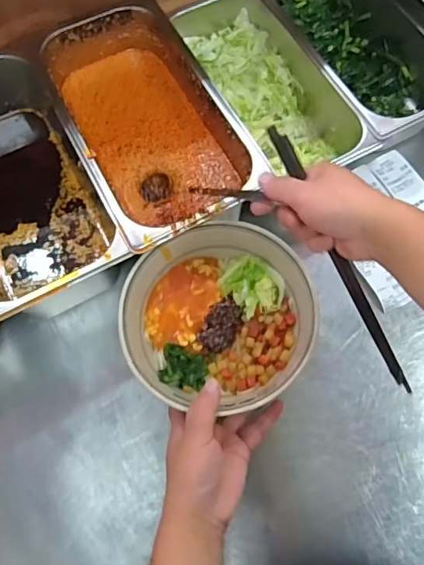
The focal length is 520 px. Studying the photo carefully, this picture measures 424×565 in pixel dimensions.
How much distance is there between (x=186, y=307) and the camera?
1.900 ft

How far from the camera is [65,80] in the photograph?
67.7 cm

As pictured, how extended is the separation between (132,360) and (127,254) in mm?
106

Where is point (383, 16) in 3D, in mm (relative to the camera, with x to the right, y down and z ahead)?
(263, -408, 752)

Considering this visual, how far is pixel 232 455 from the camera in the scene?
52.0 centimetres

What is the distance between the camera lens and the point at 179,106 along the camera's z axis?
668 mm

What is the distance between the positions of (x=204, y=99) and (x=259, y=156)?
11.4 centimetres

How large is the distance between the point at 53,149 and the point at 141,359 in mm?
317

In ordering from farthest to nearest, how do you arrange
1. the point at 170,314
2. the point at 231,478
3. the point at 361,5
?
1. the point at 361,5
2. the point at 170,314
3. the point at 231,478

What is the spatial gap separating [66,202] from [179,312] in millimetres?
211

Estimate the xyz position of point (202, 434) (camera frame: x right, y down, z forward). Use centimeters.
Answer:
(-0.8, 13.3, 48.0)

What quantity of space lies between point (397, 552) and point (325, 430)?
0.139m

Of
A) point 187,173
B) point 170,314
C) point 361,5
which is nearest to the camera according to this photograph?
point 170,314

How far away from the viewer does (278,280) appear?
1.932 ft

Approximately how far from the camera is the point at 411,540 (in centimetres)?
57.0

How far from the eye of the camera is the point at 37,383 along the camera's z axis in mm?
651

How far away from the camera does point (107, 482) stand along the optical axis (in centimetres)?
59.9

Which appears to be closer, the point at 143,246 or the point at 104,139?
the point at 143,246

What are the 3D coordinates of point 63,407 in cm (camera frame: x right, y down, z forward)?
(-16.8, 14.1, 63.1)

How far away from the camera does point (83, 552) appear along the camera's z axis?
577 mm

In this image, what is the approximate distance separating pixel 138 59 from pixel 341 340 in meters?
0.455

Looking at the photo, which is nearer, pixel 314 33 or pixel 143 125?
pixel 143 125
